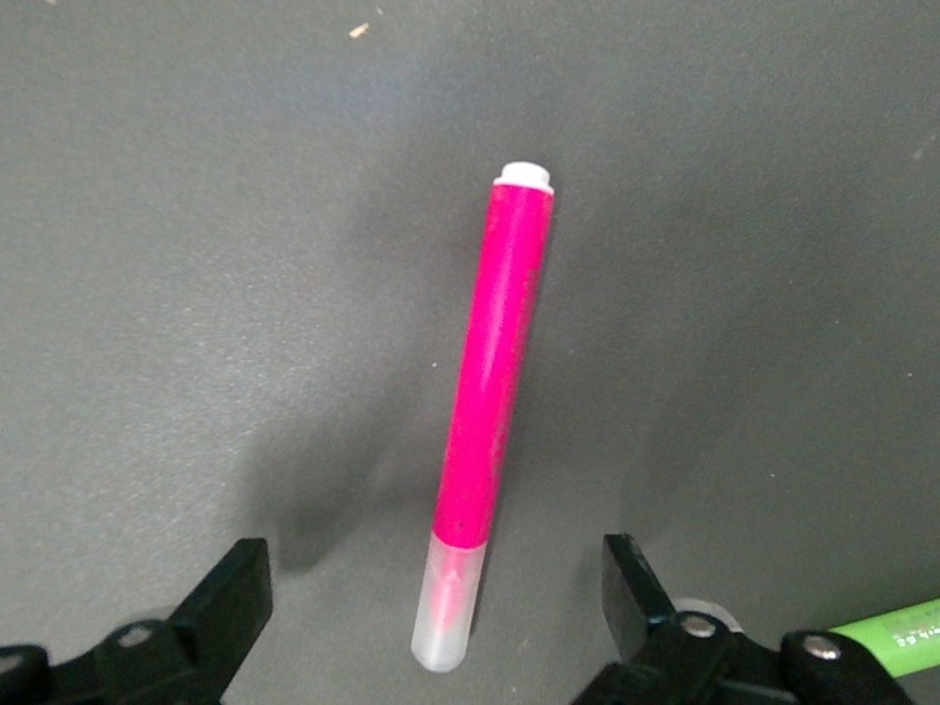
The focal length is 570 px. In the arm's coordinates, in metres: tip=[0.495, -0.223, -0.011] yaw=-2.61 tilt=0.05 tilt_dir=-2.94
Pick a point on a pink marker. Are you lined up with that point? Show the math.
Pink marker: pixel (523, 197)
Where the gripper would land: (438, 574)
Offset right in the image: about 0.024 m
Offset up in the image: about 0.103 m
Image right, in the arm's axes = (cos(yaw), sin(yaw)) = (cos(-2.61), sin(-2.61)) = (-0.862, -0.507)
Image up, in the arm's axes = (-sin(yaw), cos(yaw)) = (0.507, -0.862)
Move = offset right * image right + offset up * image up = 0.024 * (-0.862, -0.507) + 0.103 * (0.507, -0.862) = (0.032, -0.101) m
New position = tip + move = (0.495, -0.223) + (0.032, -0.101) = (0.527, -0.324) m
Distance to move = sqrt(0.032^2 + (-0.101)^2) = 0.106 m
Lined up (within 0.02 m)? 0.106 >= 0.02, so no
